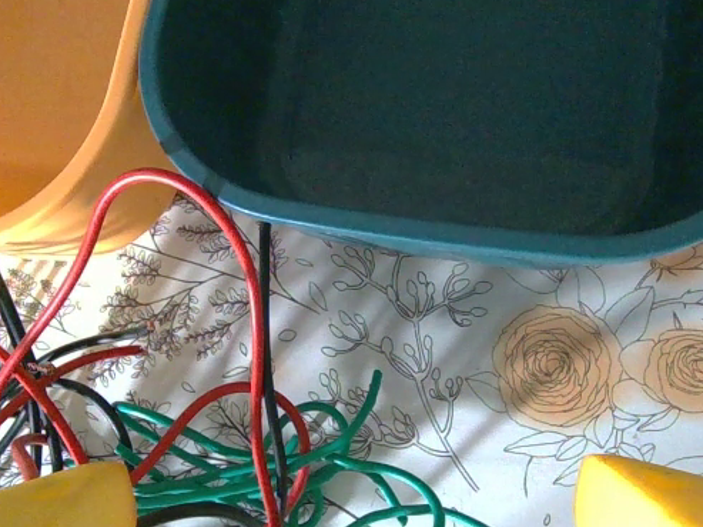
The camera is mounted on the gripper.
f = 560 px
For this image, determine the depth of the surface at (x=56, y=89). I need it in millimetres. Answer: About 227 millimetres.
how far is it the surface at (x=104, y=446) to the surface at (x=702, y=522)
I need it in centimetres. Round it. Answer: About 18 centimetres.
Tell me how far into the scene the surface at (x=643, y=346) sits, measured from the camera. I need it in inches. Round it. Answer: About 7 inches.
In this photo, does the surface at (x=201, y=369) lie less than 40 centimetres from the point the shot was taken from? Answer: Yep.
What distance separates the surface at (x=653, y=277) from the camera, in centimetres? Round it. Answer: About 18 centimetres.
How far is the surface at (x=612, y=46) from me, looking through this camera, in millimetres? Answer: About 195 millimetres.
